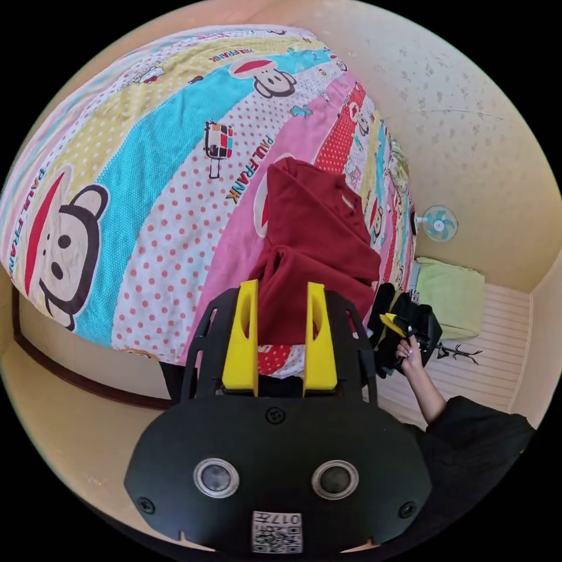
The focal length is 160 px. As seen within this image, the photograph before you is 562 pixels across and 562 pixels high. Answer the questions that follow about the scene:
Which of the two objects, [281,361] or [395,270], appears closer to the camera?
[281,361]

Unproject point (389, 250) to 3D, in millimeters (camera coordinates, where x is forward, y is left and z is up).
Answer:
(752, -556, 192)

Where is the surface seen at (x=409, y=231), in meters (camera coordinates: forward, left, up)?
(1.143, -1.101, 0.481)

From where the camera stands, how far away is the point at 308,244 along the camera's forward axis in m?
0.313

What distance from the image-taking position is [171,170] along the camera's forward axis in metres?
0.163

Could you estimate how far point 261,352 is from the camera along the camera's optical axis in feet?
0.976

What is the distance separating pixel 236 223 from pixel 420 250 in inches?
99.80

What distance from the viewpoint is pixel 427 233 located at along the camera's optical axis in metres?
1.151

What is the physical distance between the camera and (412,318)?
1.930 ft

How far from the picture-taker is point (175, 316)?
197mm

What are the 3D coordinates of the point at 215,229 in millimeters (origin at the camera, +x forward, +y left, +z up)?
(228, 101, 87)

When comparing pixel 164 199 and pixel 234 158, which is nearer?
pixel 164 199

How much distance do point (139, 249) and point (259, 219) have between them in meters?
0.193

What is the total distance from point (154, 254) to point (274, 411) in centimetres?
22.0

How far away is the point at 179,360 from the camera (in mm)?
220

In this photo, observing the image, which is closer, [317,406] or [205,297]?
[317,406]

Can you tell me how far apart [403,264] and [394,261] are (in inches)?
12.66

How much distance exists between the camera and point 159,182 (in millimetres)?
157

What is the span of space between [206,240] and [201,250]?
0.63 inches

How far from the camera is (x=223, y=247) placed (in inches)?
9.35

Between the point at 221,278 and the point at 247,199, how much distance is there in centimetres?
14.2

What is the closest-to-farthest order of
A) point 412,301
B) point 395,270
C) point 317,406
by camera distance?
point 317,406
point 412,301
point 395,270

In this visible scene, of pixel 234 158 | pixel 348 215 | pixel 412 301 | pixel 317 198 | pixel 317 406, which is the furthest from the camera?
pixel 412 301
